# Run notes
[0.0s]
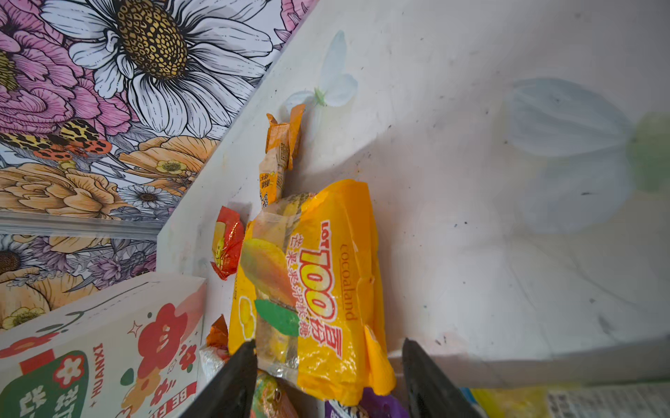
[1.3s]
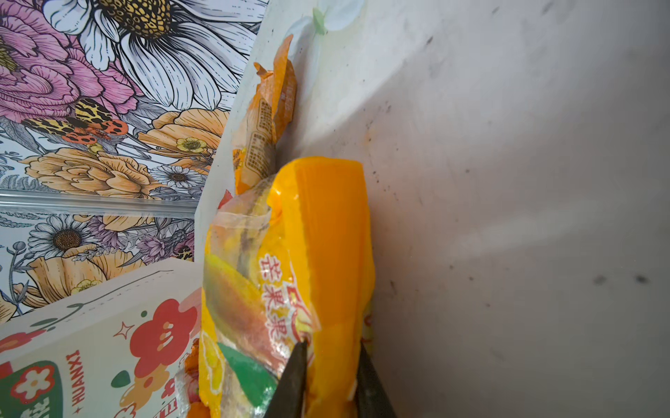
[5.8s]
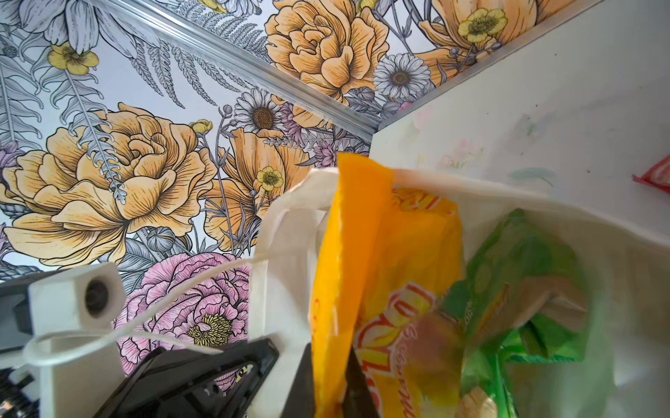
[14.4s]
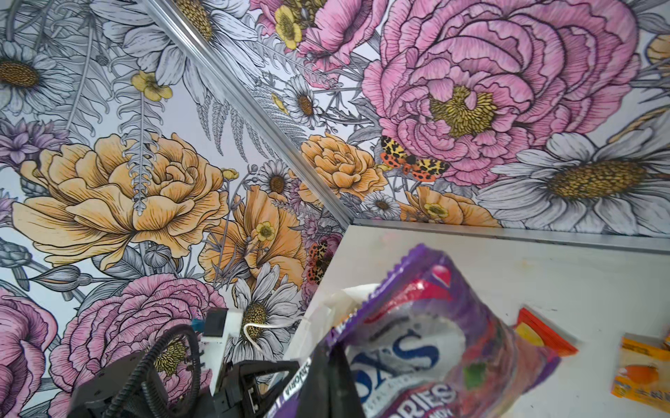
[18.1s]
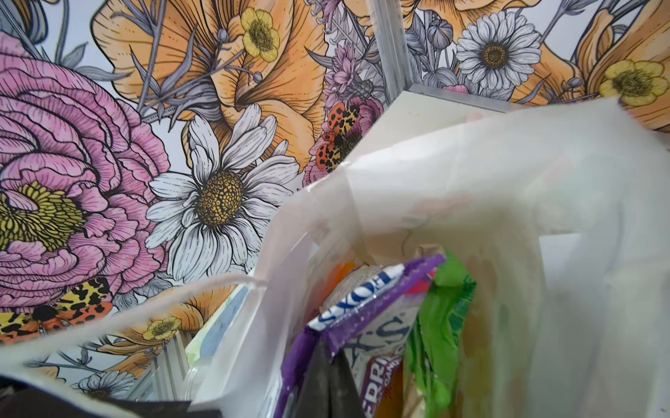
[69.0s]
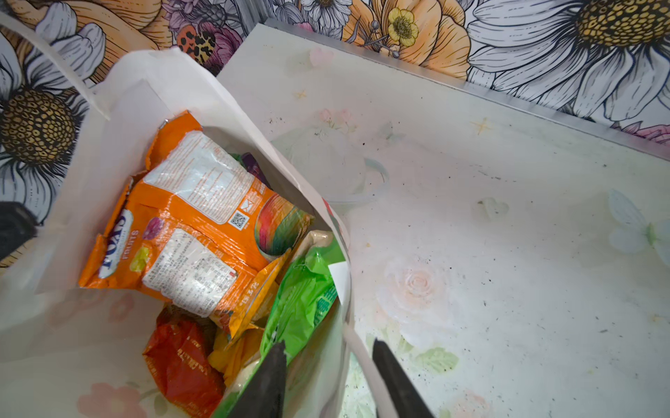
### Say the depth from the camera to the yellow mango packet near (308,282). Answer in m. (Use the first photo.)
0.155

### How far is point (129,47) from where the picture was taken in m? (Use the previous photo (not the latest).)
0.275

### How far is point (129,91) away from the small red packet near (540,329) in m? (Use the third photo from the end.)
0.893

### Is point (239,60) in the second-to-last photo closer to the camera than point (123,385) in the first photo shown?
No

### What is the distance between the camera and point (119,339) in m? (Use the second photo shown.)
0.257

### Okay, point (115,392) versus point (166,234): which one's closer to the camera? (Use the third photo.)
point (115,392)

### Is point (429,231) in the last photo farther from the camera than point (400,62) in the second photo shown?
Yes

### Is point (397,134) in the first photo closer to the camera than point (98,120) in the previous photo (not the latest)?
Yes

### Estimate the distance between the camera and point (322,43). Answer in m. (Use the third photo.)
0.478

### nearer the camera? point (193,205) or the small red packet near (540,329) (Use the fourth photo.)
small red packet near (540,329)

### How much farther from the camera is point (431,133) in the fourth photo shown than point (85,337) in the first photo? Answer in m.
0.207

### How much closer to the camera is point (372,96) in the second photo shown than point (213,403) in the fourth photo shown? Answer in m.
0.142

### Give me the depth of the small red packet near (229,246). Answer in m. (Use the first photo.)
0.336

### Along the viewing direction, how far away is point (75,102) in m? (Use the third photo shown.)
0.450

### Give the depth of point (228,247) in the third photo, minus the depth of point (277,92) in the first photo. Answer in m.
0.236

